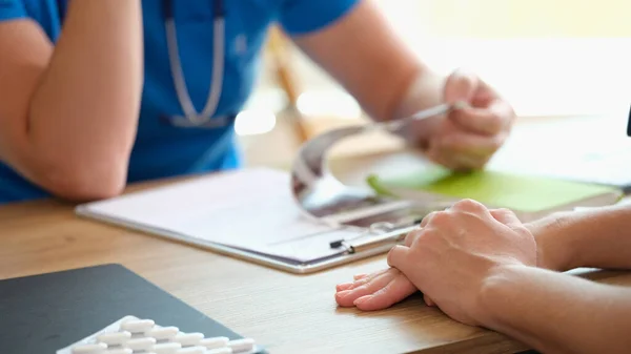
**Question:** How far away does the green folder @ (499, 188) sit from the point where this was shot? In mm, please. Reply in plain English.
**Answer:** The camera is separated from the green folder @ (499, 188) by 1376 millimeters.

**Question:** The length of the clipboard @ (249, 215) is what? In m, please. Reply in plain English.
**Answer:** The length of the clipboard @ (249, 215) is about 0.336 meters.

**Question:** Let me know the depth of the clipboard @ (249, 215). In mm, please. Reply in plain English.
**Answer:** The z-distance from the camera to the clipboard @ (249, 215) is 1347 millimeters.

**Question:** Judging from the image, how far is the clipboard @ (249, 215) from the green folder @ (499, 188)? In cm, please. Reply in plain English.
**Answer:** Going straight from the clipboard @ (249, 215) to the green folder @ (499, 188) covers 26.9 centimeters.

